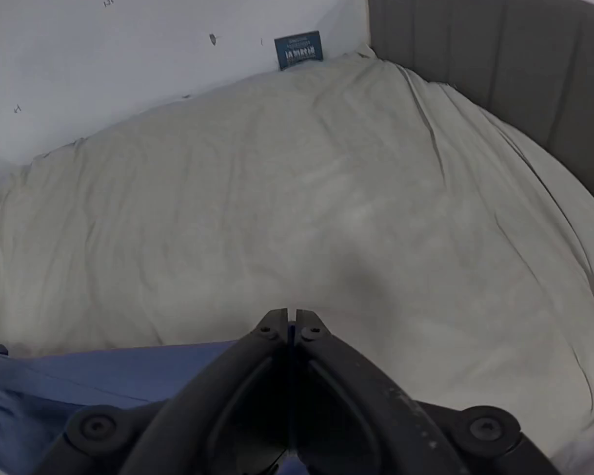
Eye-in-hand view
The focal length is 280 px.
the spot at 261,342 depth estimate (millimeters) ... 90
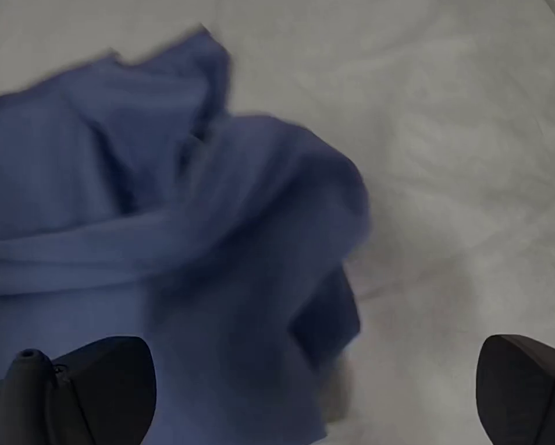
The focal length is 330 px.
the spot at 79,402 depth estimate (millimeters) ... 82
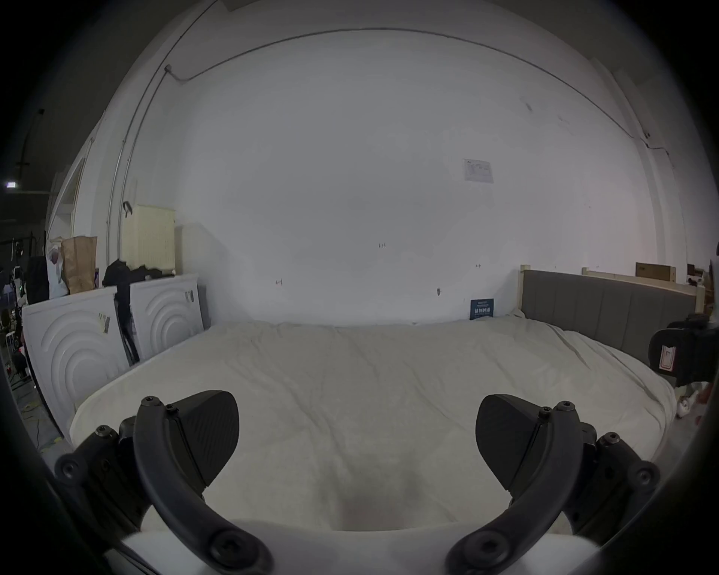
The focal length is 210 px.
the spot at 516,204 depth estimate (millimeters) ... 1131
